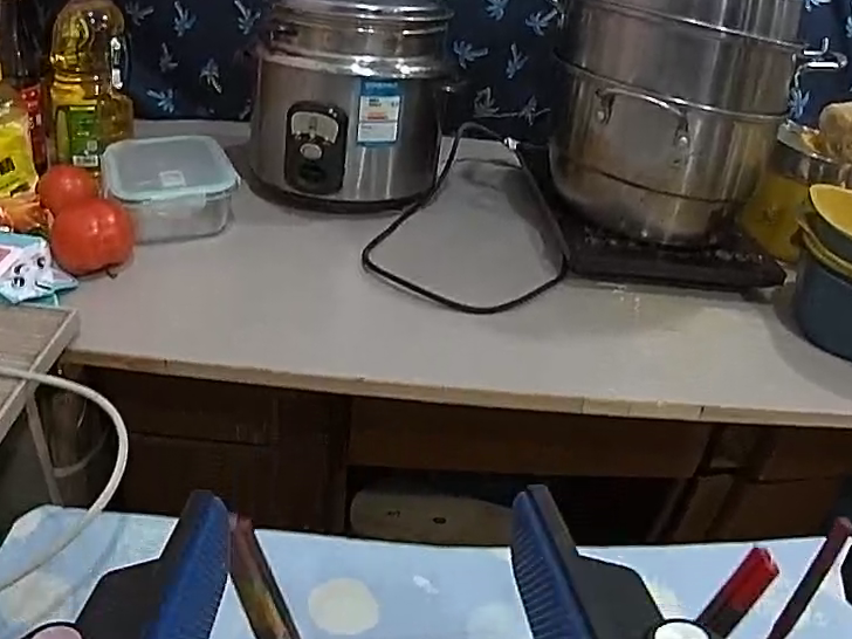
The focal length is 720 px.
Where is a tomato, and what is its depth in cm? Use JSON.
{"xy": [88, 234], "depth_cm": 68.5}
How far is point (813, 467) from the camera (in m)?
0.784
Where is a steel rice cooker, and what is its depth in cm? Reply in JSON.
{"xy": [355, 75], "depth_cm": 76.6}
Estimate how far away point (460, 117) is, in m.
1.122
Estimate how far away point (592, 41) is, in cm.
70.2
